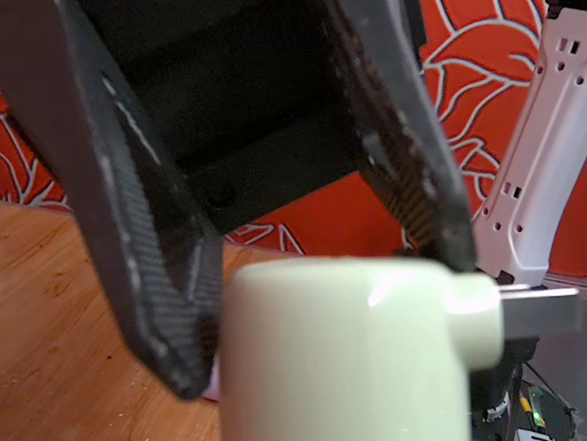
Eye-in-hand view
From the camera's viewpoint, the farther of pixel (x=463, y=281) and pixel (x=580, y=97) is pixel (x=580, y=97).
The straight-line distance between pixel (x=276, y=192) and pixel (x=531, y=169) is 31 cm.
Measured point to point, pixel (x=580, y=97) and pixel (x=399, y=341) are 36 cm apart.
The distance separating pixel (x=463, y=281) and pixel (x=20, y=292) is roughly 64 cm.
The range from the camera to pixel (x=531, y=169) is 38 cm.
